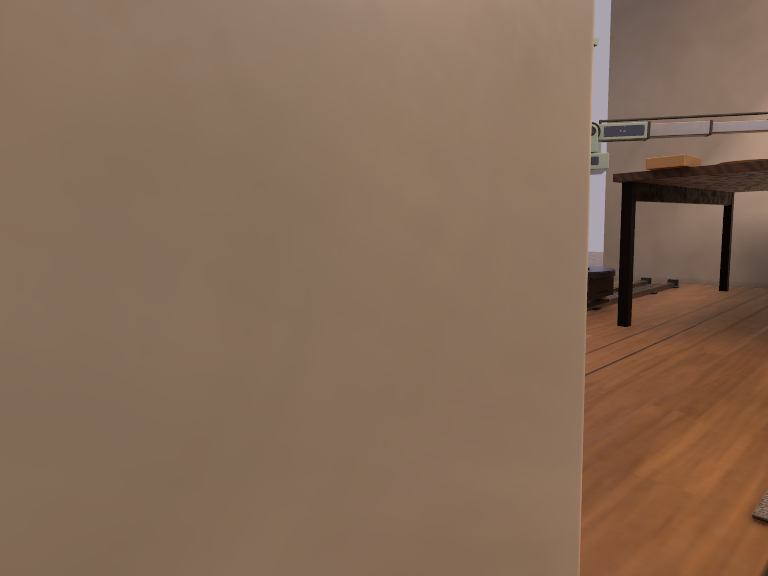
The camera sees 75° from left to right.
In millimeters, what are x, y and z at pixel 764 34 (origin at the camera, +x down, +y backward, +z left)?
(-1833, -3649, -2751)

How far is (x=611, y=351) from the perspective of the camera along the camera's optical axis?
2.042 metres

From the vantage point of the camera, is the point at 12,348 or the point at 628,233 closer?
the point at 12,348

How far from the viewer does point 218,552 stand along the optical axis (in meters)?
0.268

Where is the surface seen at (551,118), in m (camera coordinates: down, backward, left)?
(-0.154, -0.458, -0.152)

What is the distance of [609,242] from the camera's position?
4.617 metres

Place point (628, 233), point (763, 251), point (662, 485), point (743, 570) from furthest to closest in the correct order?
point (763, 251) > point (628, 233) > point (662, 485) > point (743, 570)

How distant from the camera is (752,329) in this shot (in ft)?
7.839

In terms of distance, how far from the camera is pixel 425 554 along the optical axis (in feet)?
1.259

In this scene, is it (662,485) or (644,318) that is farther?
(644,318)

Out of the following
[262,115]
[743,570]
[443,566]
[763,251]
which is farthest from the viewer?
[763,251]

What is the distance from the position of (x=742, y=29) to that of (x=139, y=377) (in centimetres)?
487.9

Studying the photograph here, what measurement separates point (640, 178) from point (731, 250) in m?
2.198

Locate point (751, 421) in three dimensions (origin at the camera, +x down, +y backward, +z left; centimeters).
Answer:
(34.5, -130.6, -95.1)

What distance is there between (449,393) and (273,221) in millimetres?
197

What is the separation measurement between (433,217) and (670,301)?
343.1cm

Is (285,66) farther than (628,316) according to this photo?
No

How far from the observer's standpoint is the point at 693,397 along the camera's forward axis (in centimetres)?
149.2

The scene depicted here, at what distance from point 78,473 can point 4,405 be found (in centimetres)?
4.3

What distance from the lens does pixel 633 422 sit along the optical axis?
1317 mm

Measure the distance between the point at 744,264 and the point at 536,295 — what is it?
4.308 metres

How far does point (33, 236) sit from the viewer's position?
0.203 m

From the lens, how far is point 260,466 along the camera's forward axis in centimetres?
28.1
